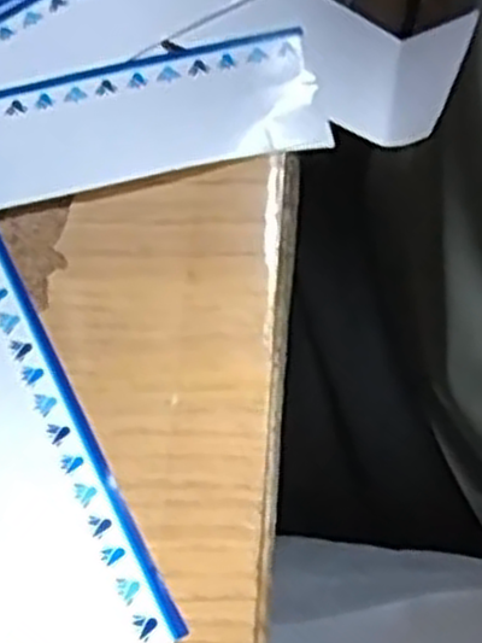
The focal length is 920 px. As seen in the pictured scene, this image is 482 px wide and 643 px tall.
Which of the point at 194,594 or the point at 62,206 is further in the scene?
the point at 62,206

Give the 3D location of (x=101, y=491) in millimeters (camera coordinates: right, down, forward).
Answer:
(-28, 34, 180)

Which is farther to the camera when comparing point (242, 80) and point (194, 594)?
point (242, 80)

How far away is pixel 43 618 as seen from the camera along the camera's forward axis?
0.17 metres

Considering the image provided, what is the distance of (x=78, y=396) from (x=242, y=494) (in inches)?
1.62

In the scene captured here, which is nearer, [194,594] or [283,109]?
[194,594]

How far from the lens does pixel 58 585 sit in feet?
0.56

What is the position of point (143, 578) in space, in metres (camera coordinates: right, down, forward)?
(-0.018, 0.049, 0.169)

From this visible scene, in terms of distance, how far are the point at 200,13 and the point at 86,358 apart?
0.10 metres

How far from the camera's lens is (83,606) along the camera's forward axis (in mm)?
168

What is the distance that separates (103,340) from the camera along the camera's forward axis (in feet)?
0.66

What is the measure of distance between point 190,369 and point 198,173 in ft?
0.17

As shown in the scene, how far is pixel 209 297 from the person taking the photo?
20.4cm

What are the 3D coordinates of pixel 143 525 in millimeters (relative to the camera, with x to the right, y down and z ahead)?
(-19, 41, 178)

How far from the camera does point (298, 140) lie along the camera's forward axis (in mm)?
226

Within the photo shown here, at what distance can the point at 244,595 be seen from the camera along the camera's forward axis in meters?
0.17

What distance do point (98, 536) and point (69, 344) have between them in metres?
0.04

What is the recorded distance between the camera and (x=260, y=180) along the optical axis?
220mm

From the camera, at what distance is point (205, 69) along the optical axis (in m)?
0.23

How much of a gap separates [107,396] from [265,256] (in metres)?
0.05
